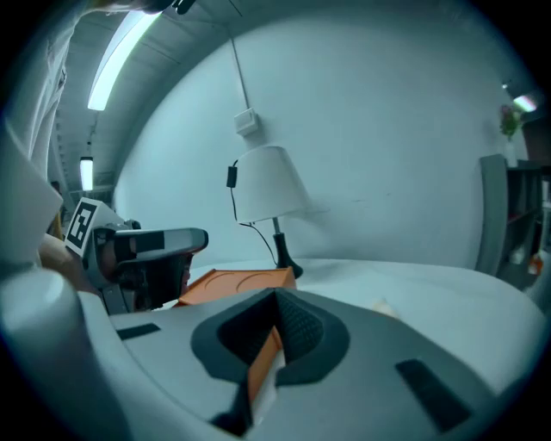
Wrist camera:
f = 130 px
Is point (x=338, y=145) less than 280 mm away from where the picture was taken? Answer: no
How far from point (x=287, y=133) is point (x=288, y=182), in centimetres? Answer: Approximately 27.9 cm.
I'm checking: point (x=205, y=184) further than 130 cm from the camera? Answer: no
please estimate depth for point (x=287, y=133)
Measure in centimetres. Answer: I'd estimate 42.8 cm.
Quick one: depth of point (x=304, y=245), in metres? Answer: About 0.484 m from the camera.
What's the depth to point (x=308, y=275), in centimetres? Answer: Roughly 36.3 cm from the viewpoint.
